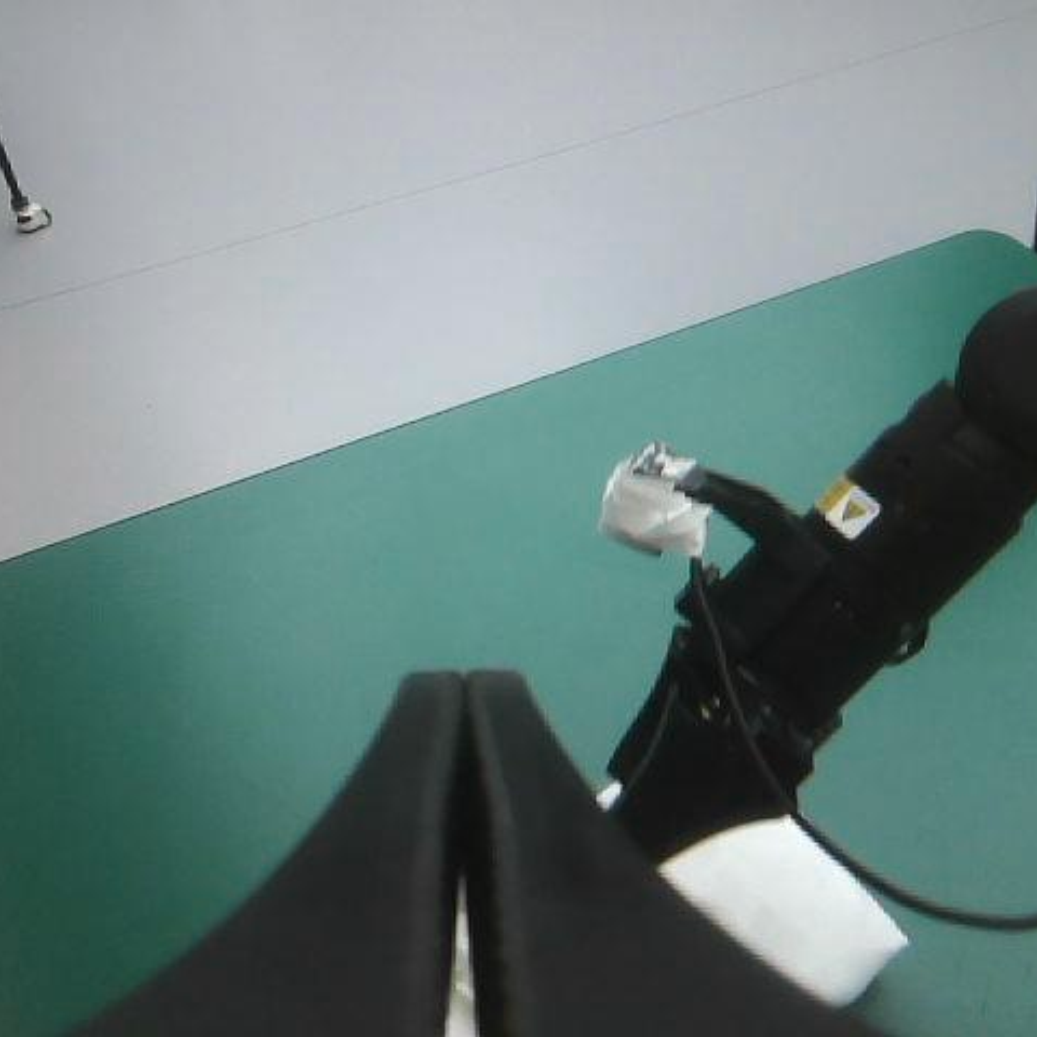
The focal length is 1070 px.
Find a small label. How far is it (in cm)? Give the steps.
Location: (850, 508)
Edge pixels: (830, 489), (867, 525)
Size in pixels = √((867 − 830)² + (525 − 489)²) = 52 px
Physical size ≈ 2.2 cm
Distance = focal length × physical size ÷ size in pixels = 1070 × 2.2 ÷ 52 = 45.3 cm
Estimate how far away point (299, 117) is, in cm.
304.2
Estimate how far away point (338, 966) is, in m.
0.065
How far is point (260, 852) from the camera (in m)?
0.600
